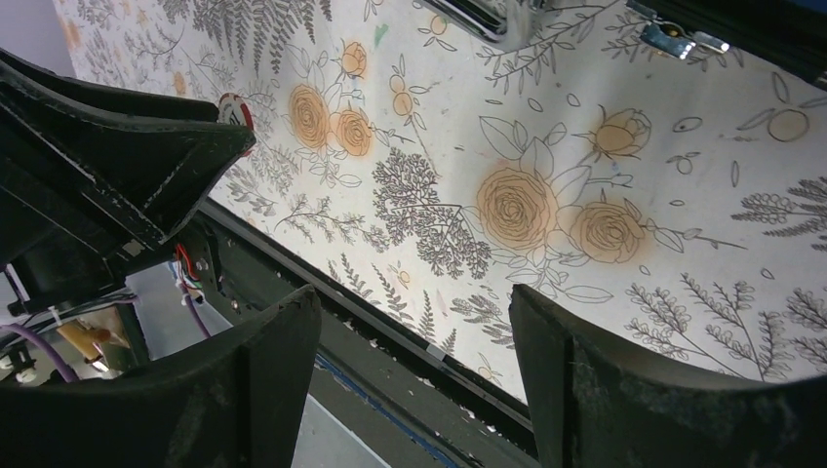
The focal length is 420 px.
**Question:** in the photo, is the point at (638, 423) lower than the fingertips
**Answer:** Yes.

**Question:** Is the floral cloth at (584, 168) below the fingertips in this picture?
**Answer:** No.

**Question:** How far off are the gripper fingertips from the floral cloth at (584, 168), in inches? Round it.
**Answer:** 3 in in a straight line.

